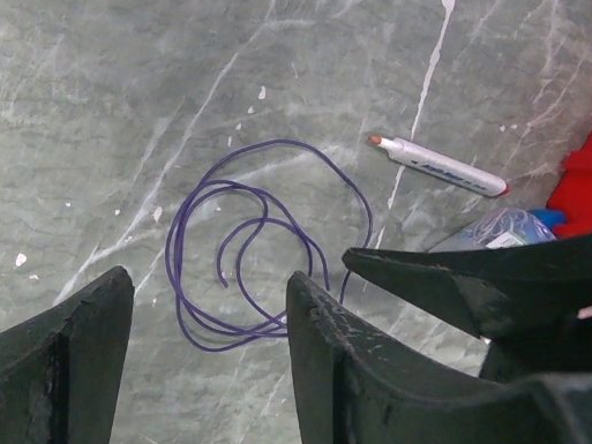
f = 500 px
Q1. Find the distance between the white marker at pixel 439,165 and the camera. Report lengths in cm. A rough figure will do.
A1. The camera is separated from the white marker at pixel 439,165 by 31 cm.

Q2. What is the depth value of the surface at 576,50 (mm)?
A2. The camera sees the surface at 576,50 at a depth of 366 mm.

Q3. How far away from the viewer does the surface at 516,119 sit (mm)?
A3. Seen from the camera, the surface at 516,119 lies at a depth of 349 mm.

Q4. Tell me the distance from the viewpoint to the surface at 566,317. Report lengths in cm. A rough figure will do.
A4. Relative to the camera, the surface at 566,317 sits at a depth of 20 cm.

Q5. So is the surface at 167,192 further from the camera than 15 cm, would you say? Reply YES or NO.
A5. YES

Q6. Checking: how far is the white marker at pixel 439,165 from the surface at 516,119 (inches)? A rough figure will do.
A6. The actual distance between the white marker at pixel 439,165 and the surface at 516,119 is close to 3 in.

